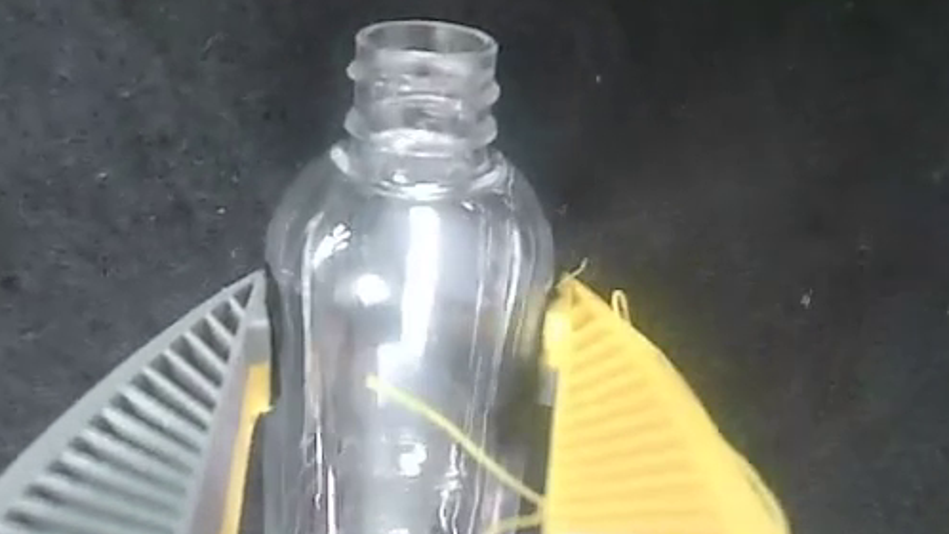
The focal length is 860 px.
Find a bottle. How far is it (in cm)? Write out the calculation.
Pixel: (406, 245)
Endpoints: (275, 332), (538, 337)
Apparent size = √((538 - 275)² + (337 - 332)²) = 263 px
Actual size ≈ 3.6 cm
Distance from the camera = focal length · actual size / apparent size = 860 · 3.6 / 263 = 11.8 cm
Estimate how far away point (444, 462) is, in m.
0.12
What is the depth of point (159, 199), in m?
0.14
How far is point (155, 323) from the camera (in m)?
0.15
